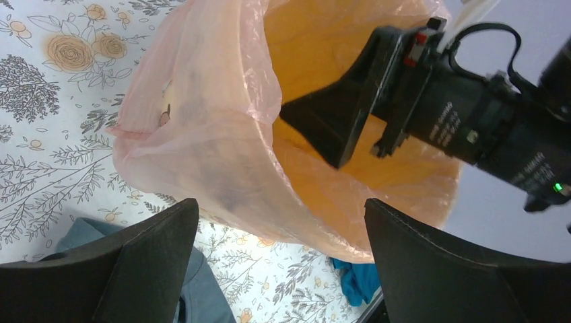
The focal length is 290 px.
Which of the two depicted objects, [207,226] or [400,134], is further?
[207,226]

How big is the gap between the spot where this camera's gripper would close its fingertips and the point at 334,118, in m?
0.094

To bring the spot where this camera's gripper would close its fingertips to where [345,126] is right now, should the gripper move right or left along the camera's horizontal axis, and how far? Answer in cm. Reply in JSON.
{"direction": "right", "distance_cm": 4.5}

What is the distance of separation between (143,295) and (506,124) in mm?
212

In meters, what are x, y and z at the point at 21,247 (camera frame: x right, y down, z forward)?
(-0.239, 0.075, 0.259)

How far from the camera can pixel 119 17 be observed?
33.2 cm

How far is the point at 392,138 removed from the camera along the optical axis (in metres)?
0.211

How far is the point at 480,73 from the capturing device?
21.36 inches

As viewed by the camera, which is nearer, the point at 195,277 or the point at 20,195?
the point at 20,195

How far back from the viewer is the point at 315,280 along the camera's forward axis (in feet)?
1.509

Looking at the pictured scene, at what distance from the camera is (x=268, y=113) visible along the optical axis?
0.169 m

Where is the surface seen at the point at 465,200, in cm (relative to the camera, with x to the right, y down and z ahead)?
(41.2, 8.2, 66.2)

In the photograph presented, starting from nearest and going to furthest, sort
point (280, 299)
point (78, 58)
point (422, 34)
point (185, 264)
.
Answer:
point (185, 264)
point (422, 34)
point (78, 58)
point (280, 299)

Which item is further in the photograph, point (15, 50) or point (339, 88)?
point (15, 50)

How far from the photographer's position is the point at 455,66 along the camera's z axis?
191mm

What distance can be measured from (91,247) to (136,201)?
26.1 centimetres

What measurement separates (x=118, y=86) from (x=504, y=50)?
61.0cm

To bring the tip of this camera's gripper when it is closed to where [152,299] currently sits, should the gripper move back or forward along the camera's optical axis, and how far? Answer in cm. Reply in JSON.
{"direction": "back", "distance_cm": 5.3}

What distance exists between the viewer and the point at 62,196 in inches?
11.03

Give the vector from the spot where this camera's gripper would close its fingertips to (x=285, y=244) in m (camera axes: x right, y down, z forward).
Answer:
(-0.001, 0.101, 0.285)

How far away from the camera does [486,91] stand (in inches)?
7.11

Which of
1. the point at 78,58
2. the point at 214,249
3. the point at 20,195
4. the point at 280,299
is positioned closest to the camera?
the point at 20,195

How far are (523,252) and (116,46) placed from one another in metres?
0.831

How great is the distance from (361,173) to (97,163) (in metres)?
0.272

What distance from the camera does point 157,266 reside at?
101mm

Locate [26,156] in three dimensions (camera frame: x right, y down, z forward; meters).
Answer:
(-0.244, -0.008, 0.268)
